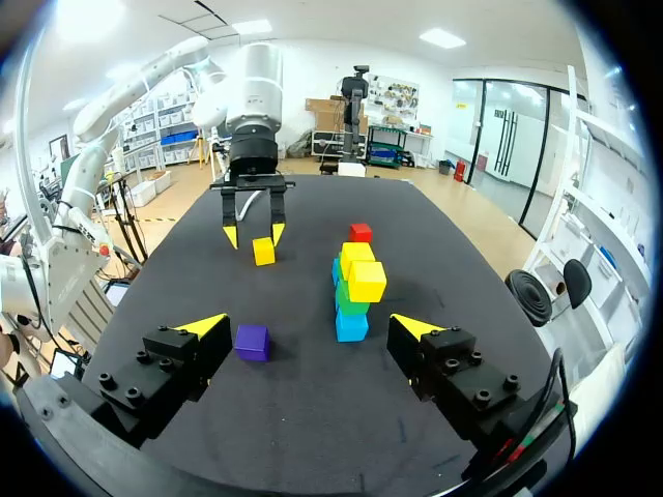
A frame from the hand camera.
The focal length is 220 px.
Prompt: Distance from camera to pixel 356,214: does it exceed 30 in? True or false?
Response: False.

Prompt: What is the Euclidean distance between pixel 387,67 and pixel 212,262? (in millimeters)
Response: Just about 4811 mm.

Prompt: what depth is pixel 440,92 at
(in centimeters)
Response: Maybe 340.6 cm.

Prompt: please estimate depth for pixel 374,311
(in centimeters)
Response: Roughly 27.0 cm.

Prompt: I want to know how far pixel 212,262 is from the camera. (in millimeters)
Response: Pixel 212,262 sits about 331 mm away.

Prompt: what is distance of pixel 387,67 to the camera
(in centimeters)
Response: Approximately 320.3 cm.

